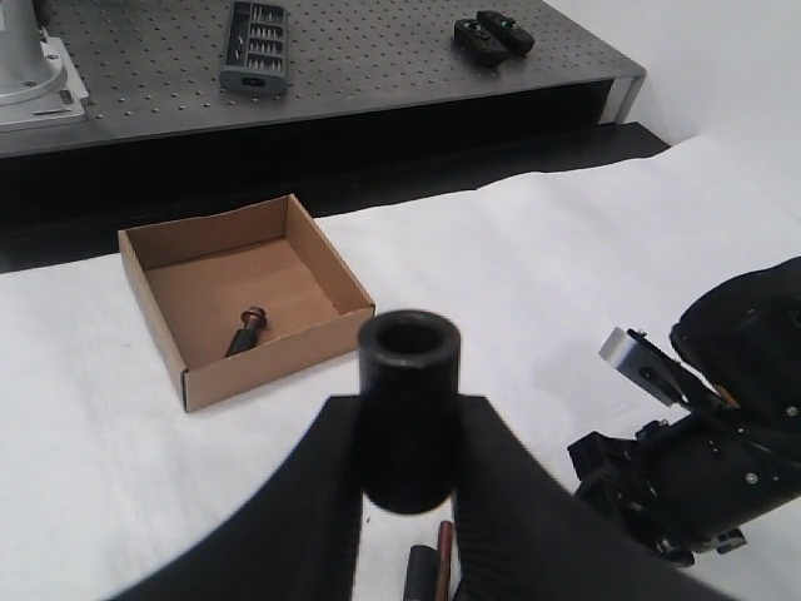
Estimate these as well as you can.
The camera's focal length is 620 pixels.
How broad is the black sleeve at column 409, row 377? 1.7 cm
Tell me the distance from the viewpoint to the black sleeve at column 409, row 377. 10.0 cm
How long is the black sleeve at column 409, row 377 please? 3.7 cm
